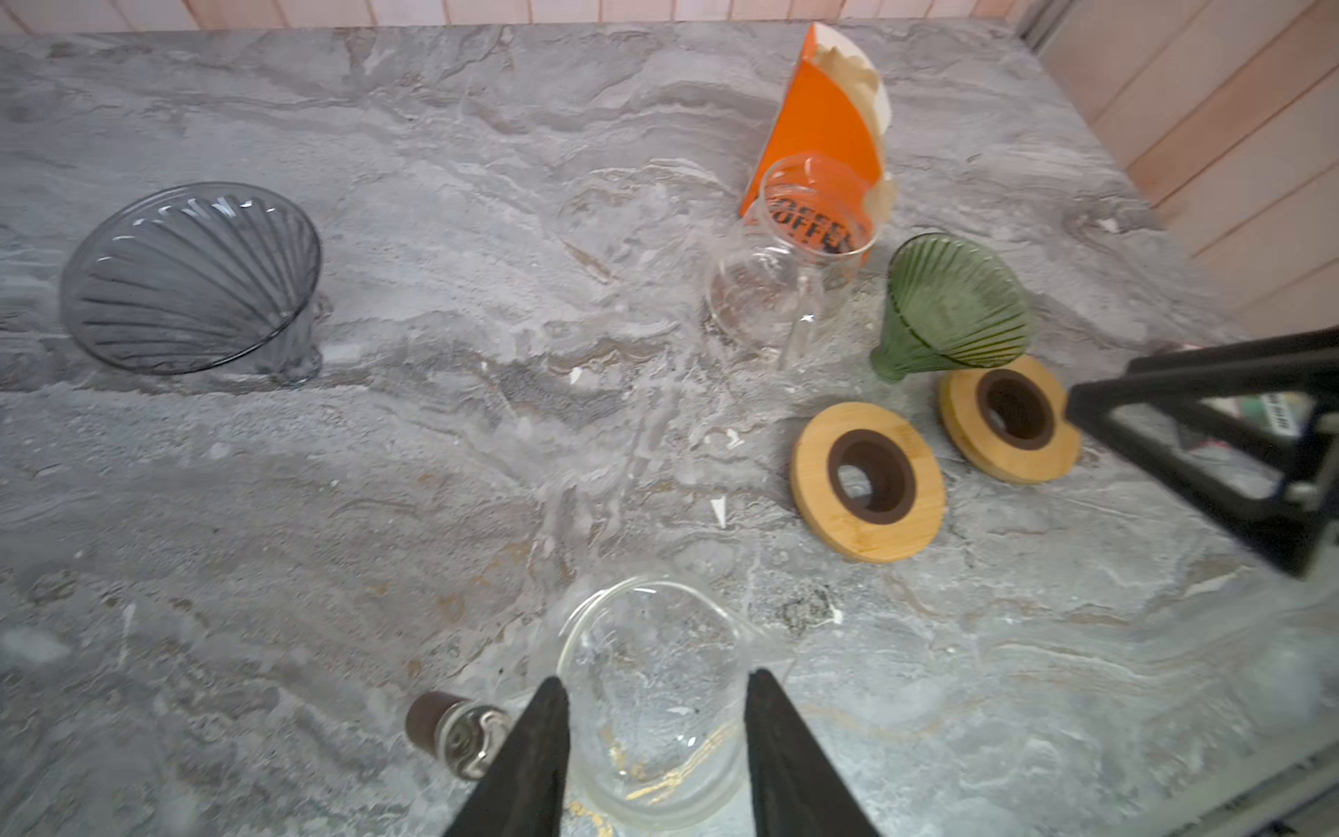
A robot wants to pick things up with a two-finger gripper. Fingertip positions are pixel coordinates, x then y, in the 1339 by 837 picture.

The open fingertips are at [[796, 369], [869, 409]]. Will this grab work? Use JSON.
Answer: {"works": false, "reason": "finger_hits_object"}

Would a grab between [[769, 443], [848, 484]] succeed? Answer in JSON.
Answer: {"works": true}

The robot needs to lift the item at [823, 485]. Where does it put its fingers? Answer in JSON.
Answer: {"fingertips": [[856, 490], [909, 573]]}

